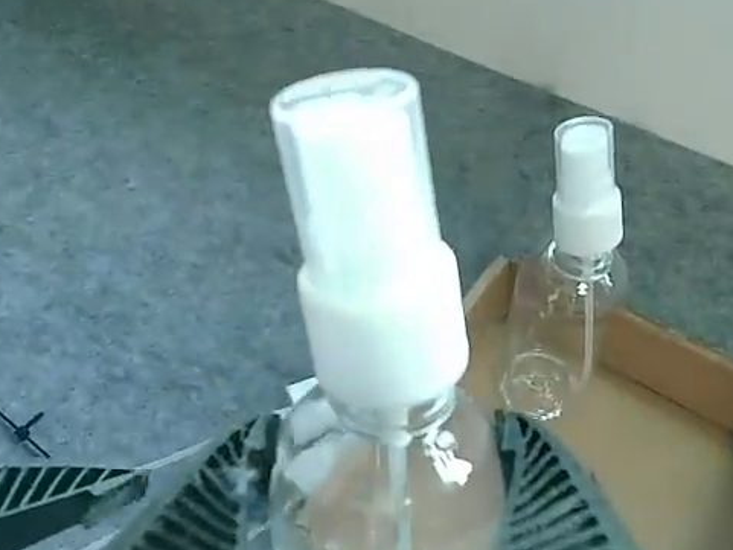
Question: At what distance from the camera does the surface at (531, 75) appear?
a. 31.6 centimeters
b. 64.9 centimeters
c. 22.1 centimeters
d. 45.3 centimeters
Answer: d.

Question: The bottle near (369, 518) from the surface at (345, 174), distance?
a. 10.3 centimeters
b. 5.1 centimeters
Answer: b.

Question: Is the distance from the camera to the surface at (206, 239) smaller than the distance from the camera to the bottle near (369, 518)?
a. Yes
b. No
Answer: b.

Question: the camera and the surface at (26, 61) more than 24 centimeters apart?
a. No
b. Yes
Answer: b.

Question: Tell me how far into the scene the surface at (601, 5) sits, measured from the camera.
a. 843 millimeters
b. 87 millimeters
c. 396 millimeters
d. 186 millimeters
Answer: c.

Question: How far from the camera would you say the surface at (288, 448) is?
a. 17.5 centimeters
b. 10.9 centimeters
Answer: b.

